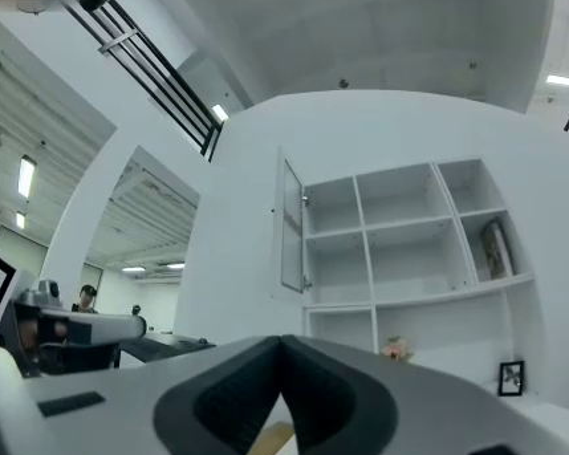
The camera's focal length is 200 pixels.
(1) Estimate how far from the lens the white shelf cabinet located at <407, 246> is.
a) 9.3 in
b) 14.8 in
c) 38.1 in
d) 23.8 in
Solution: c) 38.1 in
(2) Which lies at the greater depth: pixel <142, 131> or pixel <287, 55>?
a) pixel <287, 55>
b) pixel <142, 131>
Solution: a) pixel <287, 55>
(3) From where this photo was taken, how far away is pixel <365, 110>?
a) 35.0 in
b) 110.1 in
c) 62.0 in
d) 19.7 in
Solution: c) 62.0 in
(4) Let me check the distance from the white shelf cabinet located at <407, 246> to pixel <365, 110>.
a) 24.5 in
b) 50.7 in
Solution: b) 50.7 in
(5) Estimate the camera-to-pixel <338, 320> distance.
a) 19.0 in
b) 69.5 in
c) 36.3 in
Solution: c) 36.3 in
